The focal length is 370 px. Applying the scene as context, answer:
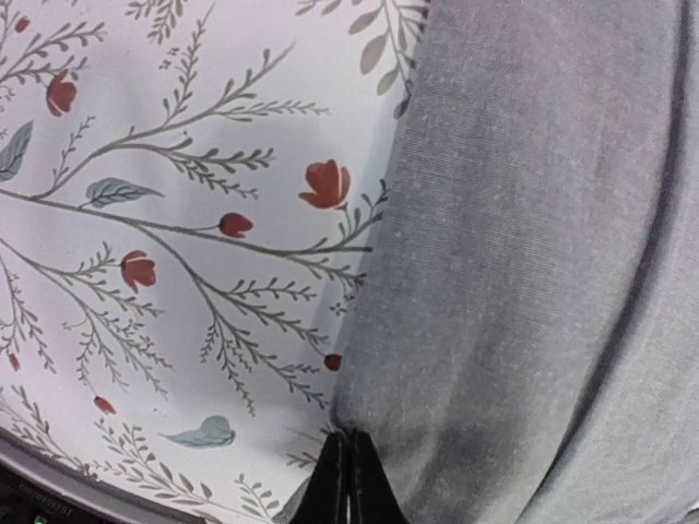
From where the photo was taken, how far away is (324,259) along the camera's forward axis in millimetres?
93

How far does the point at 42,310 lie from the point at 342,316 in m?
0.100

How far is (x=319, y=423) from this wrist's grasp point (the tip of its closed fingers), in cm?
1.7

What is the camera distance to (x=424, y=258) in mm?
94

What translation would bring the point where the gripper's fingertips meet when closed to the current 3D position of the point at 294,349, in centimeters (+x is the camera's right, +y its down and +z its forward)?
(-1.5, -2.6, 0.7)

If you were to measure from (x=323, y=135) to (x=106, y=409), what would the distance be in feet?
0.382

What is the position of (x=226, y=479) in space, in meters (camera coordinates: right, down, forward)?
(-0.044, 0.082, 0.116)

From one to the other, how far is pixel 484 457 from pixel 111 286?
0.132 meters

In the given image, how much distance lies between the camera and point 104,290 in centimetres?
9.3

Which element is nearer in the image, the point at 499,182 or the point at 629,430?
the point at 499,182

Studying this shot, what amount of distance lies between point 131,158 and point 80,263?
0.119ft

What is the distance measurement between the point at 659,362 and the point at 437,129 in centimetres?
12.4

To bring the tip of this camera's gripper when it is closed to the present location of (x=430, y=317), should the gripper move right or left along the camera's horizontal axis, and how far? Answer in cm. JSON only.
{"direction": "right", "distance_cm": 2.2}

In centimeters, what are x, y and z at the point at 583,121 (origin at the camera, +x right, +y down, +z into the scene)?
(6.6, -3.8, 8.4)

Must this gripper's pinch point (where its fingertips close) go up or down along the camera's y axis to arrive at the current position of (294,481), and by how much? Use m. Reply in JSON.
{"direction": "down", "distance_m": 0.029}

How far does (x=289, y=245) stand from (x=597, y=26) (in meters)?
0.109

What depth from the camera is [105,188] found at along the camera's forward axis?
85 millimetres

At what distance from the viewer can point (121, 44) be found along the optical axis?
0.074 m

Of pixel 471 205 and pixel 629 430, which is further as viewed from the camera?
pixel 629 430

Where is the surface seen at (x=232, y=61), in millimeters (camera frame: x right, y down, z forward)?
(-27, -47, 78)

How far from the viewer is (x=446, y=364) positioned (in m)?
0.102

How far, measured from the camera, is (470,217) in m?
0.091

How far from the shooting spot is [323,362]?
10.2cm

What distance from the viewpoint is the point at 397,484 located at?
0.375 feet
